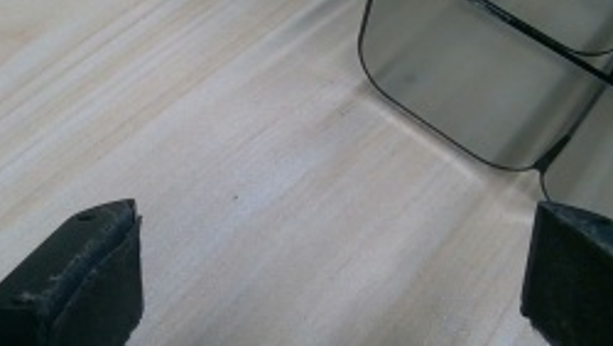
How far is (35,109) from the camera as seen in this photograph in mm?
148

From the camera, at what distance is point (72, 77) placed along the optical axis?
15.6 centimetres

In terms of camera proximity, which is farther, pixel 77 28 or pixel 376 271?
pixel 77 28

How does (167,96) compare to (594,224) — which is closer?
(594,224)

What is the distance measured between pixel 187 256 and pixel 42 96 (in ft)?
0.217

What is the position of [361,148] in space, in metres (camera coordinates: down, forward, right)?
(-0.007, 0.154, 0.016)

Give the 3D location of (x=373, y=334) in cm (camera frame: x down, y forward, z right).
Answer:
(3.9, 12.6, 1.6)

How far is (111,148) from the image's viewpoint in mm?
144

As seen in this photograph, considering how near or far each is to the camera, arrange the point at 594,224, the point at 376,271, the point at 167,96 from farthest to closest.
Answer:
the point at 167,96 → the point at 376,271 → the point at 594,224

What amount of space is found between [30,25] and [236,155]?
0.262 feet

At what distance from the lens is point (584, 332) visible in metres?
0.079

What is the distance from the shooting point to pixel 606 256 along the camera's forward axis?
0.240ft

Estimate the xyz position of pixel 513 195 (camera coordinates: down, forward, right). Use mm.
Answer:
(6, 151, 58)

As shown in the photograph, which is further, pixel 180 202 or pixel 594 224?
pixel 180 202

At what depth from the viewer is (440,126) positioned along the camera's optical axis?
0.156m

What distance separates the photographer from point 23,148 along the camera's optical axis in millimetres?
141

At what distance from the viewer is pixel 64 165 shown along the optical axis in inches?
5.52

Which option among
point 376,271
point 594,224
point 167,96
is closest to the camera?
point 594,224

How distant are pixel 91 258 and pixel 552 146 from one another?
132 mm

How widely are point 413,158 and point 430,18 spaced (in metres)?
0.039

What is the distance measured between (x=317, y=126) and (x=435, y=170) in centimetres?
3.6

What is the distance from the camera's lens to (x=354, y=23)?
0.180 m
